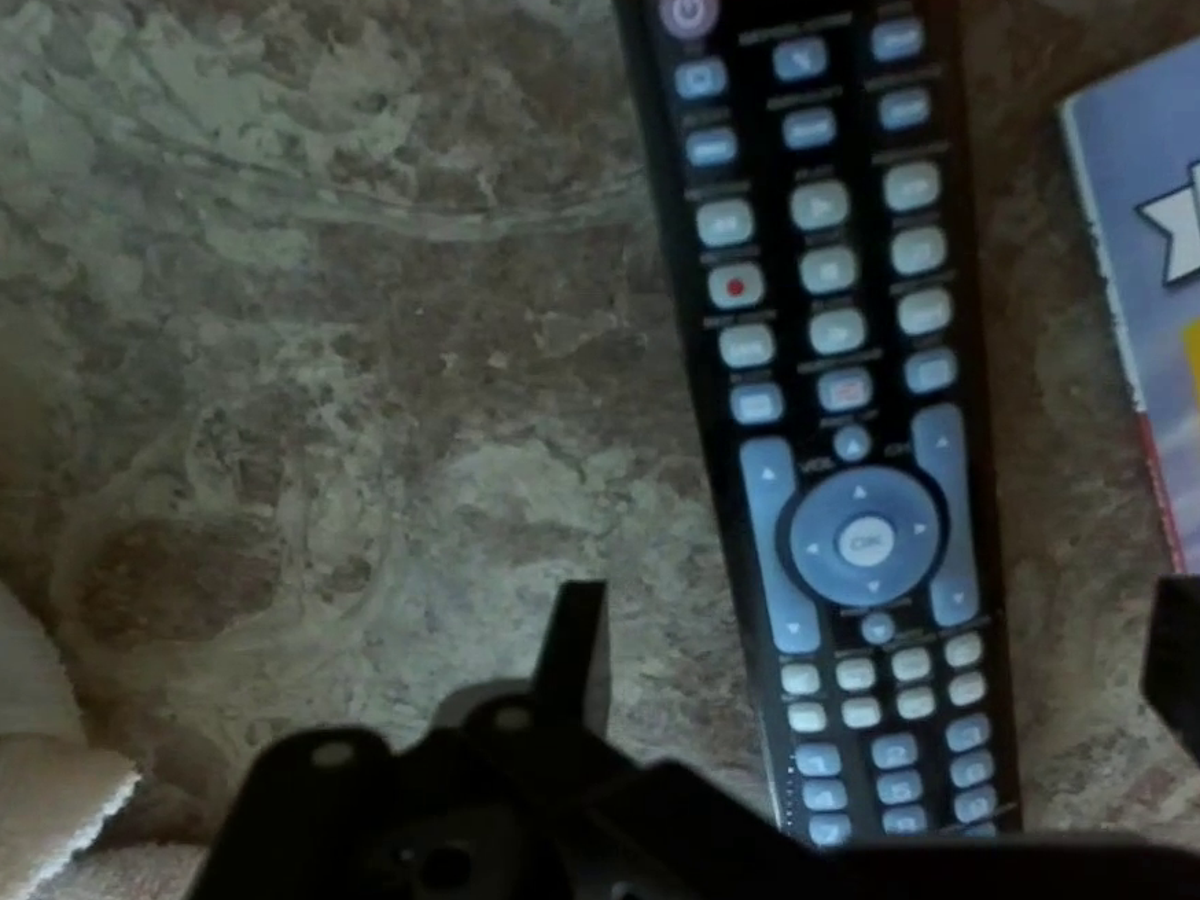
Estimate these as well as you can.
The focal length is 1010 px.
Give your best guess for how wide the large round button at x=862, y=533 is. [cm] Around 2.5 cm across.
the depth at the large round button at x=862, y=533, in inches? Depth: 6.5 in.
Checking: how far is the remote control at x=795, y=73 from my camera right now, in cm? The depth is 13.8 cm.
